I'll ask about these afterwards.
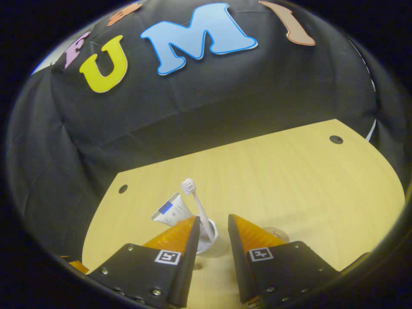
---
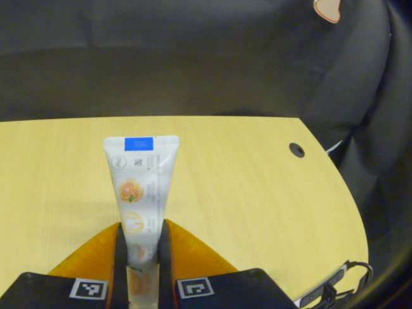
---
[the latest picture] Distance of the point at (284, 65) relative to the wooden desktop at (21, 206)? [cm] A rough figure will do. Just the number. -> 69
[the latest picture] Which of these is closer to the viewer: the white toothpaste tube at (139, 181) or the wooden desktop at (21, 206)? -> white toothpaste tube
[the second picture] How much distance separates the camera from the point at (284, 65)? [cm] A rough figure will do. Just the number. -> 45
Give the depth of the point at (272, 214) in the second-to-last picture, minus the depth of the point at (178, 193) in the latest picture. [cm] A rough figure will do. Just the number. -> -14
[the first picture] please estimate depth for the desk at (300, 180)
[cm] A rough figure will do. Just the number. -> 29
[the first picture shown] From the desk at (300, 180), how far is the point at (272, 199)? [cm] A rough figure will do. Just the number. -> 10
